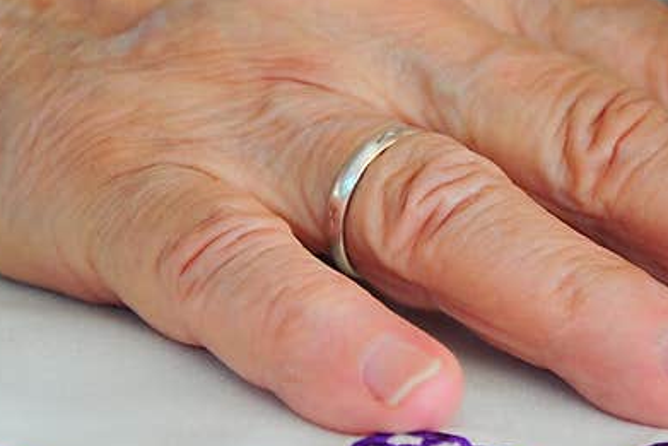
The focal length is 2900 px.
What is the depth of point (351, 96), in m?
0.414
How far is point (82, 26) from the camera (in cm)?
43.0
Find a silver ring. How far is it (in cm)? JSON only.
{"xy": [351, 185], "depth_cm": 39.6}
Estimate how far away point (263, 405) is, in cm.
37.8
